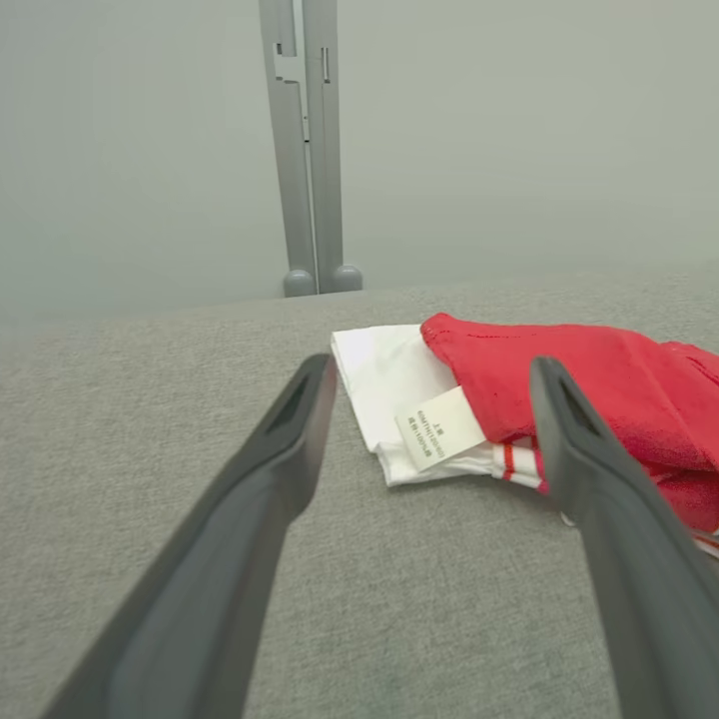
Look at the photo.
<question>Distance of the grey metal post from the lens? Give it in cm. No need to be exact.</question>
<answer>57 cm</answer>
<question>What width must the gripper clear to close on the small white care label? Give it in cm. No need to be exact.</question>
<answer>3 cm</answer>
